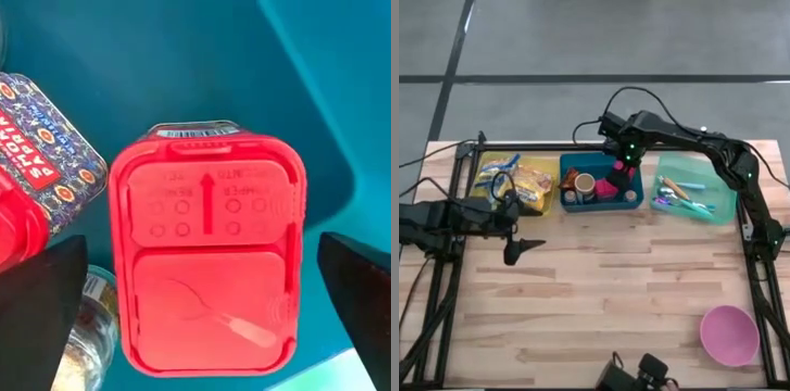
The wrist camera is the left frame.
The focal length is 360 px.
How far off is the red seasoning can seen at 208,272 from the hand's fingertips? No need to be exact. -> 2 centimeters
